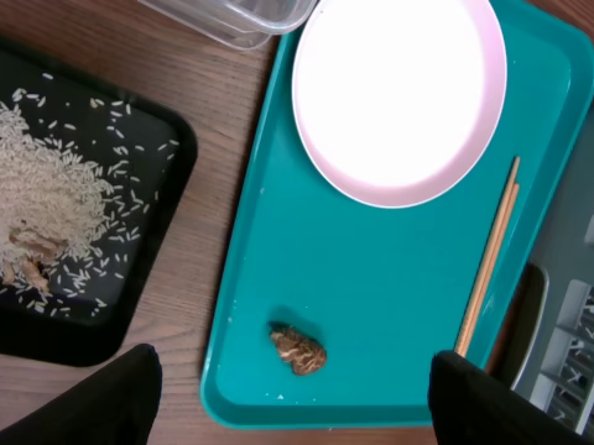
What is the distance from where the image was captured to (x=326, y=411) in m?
0.400

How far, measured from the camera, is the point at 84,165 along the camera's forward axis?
27.0cm

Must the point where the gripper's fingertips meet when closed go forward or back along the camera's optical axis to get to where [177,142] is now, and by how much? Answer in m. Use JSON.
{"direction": "forward", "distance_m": 0.191}

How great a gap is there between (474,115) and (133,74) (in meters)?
0.278

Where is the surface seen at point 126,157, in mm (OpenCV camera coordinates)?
(-118, -45, 278)

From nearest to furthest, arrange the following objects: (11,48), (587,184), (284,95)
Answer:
(11,48), (284,95), (587,184)

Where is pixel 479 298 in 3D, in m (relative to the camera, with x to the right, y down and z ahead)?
(0.193, 0.080, 0.423)

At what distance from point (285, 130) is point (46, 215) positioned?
0.583 feet

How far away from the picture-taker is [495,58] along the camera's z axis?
33.3 cm

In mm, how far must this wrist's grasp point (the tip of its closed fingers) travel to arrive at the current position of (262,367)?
289

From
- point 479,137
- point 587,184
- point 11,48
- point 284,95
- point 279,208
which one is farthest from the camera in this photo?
point 587,184

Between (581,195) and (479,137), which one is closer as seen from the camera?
(479,137)

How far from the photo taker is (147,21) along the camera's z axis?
261mm

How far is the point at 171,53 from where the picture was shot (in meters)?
0.271

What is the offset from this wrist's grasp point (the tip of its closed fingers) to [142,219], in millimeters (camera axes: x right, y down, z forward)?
(-112, -36, 198)

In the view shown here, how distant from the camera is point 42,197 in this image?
26.5 cm

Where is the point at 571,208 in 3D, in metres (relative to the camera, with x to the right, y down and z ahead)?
(0.278, -0.014, 0.404)

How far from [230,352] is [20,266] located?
0.174 metres

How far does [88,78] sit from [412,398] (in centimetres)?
42.7

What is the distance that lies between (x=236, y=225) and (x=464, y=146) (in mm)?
212

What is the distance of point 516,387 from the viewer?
42.9 cm

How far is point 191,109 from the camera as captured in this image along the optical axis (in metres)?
0.285

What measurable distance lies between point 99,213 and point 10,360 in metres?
0.131

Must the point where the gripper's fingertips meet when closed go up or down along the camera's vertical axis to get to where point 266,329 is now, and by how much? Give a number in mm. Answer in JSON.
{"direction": "down", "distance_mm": 61}

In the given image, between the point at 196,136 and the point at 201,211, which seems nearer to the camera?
the point at 196,136

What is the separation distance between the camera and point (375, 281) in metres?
0.377
